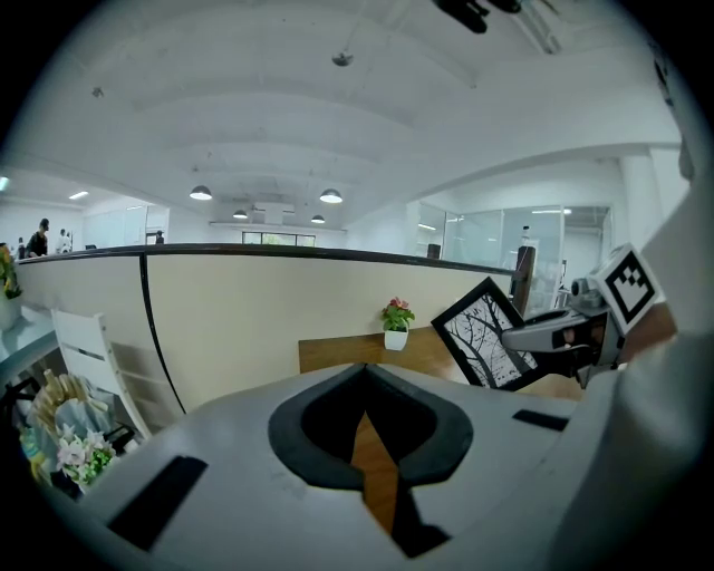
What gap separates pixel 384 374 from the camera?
90 millimetres

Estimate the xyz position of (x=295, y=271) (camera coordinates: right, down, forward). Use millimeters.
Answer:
(-188, -33, 452)

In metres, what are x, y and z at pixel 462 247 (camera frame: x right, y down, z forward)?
(2.611, -0.940, 3.931)

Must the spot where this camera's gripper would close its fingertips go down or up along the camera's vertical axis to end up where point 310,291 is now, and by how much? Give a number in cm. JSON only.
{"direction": "up", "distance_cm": 2.8}

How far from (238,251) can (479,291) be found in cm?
53.8

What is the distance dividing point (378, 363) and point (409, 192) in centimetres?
323.9

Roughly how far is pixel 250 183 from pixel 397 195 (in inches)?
168.13

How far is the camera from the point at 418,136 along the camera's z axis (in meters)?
2.437

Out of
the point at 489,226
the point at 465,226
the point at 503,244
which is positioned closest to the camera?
the point at 503,244

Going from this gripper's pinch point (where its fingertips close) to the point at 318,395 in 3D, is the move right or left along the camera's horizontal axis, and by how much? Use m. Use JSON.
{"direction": "left", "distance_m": 0.027}

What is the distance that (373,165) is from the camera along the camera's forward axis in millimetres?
3757

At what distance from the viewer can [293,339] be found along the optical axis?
1.574ft

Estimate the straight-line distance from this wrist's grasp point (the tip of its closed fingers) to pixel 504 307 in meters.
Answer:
0.190

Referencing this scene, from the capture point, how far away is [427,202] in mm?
3683

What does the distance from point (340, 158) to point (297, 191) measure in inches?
76.80

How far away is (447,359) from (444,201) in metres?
4.273

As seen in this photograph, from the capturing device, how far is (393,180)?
3.294m

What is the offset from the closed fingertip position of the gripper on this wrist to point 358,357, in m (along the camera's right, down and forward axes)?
(-0.017, 0.150, 0.323)

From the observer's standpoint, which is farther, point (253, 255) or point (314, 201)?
point (314, 201)

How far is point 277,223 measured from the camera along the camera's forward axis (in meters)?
5.219

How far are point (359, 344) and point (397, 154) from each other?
4.024 metres

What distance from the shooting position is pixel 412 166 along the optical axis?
2742 millimetres

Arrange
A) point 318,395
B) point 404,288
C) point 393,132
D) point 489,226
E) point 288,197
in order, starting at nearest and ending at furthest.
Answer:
point 318,395 < point 404,288 < point 393,132 < point 489,226 < point 288,197

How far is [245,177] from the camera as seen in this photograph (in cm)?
370.5

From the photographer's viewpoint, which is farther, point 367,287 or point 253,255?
point 367,287

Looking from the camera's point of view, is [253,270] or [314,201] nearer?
[253,270]

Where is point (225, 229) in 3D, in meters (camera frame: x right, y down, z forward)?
(-4.409, -1.752, 4.418)
